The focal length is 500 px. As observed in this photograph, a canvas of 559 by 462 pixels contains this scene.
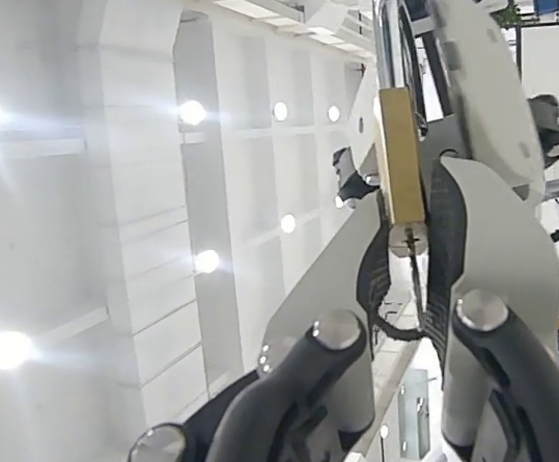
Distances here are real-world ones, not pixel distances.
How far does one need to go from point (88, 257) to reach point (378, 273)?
13.178 feet

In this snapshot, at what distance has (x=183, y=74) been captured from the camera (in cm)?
446.3

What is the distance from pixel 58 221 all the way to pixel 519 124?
387.3cm

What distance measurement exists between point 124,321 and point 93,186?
1019 millimetres

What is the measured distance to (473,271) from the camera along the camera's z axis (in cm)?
9.4

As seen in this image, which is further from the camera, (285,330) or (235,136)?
(235,136)

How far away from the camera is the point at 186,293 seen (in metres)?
4.446

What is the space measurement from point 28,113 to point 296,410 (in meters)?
3.840

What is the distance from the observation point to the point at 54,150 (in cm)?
362.8

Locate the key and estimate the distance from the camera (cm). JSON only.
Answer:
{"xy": [407, 238], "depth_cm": 11.6}

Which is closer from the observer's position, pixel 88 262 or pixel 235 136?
pixel 88 262

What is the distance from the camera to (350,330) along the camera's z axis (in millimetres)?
87

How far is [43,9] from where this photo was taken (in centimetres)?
348.3

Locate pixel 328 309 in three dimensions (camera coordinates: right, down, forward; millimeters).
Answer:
(10, 15, 97)

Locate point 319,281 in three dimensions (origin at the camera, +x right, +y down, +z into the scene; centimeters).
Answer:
(0.9, 1.0, 10.3)

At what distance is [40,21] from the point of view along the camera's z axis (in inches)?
137.51

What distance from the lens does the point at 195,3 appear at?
4.147m

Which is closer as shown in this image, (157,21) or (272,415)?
(272,415)
